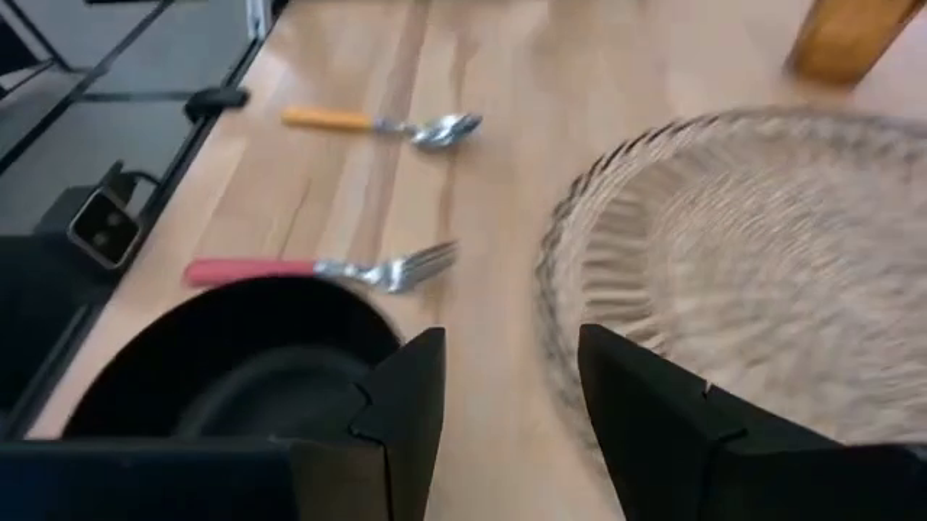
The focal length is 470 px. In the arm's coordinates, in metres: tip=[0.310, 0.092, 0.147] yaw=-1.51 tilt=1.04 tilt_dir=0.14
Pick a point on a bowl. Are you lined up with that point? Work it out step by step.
Bowl: pixel (232, 378)
Spot straight below the gripper: (525, 499)
Gap right in the picture ≈ -0.166 m
Gap up in the picture ≈ 0.065 m
Picture right, in the arm's axes = (cos(yaw), sin(yaw)) = (cos(-1.51), sin(-1.51)) = (0.061, -0.998)
Picture up, in the arm's axes = (-sin(yaw), cos(yaw)) = (0.998, 0.061)
Move = gap right · picture right + gap up · picture up = -0.166 · (0.061, -0.998) + 0.065 · (0.998, 0.061) = (0.055, 0.170) m
New position = tip + move = (0.310, 0.092) + (0.055, 0.170) = (0.365, 0.262) m
Distance to move = √(0.055² + 0.170²) = 0.179 m
Lined up (within 0.02 m)? 0.179 ≥ 0.02, so no
